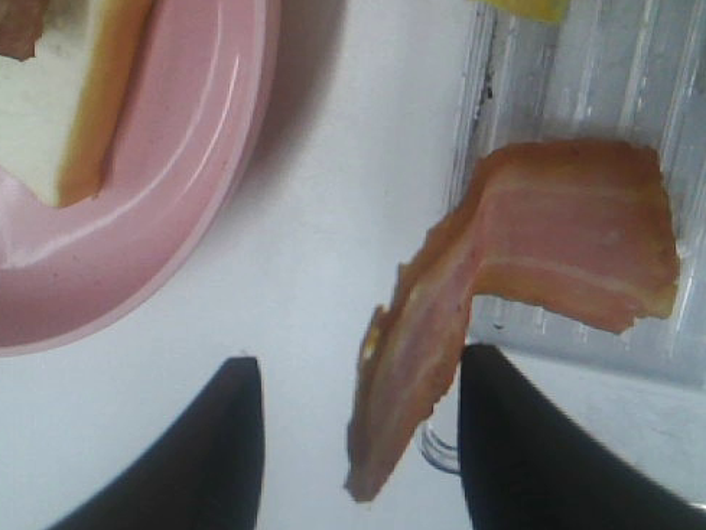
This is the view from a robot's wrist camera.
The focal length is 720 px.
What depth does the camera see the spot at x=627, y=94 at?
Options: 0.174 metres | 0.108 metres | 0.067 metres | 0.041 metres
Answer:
0.174 metres
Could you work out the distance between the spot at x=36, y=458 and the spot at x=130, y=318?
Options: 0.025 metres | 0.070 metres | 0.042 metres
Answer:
0.070 metres
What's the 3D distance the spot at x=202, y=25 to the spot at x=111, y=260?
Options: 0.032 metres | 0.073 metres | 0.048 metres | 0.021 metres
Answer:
0.073 metres
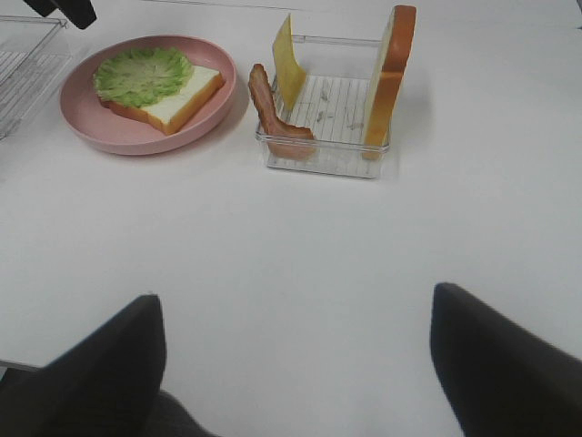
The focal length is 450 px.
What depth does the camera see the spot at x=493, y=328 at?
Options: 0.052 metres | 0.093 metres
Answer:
0.093 metres
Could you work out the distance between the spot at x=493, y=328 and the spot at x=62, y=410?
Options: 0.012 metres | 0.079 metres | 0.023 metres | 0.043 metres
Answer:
0.079 metres
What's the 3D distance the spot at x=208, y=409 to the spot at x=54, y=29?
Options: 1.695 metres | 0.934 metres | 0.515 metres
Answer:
0.515 metres
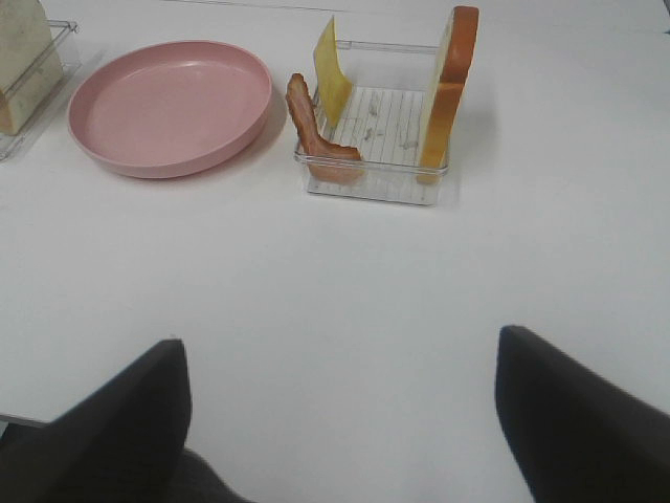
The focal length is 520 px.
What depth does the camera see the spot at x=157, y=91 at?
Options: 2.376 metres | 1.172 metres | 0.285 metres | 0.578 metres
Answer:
0.578 metres
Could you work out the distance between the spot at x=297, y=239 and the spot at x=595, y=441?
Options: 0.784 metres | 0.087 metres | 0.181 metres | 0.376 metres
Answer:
0.376 metres
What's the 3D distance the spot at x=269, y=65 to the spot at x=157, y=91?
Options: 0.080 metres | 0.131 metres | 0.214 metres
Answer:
0.131 metres
